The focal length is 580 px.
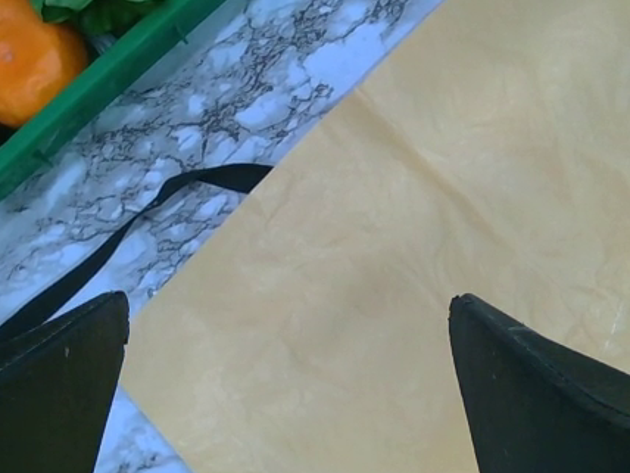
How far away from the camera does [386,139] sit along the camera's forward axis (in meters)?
0.390

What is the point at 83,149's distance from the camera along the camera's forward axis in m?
0.397

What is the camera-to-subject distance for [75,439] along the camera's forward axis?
0.117 m

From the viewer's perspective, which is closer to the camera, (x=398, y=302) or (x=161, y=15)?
(x=161, y=15)

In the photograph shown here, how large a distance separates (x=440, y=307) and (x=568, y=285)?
0.285ft

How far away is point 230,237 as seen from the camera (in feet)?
1.252

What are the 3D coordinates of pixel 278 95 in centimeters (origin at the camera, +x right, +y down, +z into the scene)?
(-2.5, -9.8, 39.9)

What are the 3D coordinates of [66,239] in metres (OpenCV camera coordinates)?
(-0.170, 0.002, 0.393)

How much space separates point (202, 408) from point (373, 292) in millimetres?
136

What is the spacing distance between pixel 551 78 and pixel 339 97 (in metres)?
0.147

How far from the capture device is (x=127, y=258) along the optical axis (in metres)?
0.392

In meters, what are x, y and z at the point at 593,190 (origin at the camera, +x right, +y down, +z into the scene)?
(0.189, -0.031, 0.391)

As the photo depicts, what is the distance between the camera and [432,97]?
393 mm

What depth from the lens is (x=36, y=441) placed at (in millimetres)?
100

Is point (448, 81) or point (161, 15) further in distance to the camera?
point (448, 81)

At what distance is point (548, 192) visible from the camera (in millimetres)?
390

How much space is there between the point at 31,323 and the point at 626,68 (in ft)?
1.457

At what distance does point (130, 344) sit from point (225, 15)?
0.236 meters

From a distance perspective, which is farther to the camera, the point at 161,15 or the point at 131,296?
the point at 131,296

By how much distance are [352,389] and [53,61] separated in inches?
10.93

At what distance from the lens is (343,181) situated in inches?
15.13
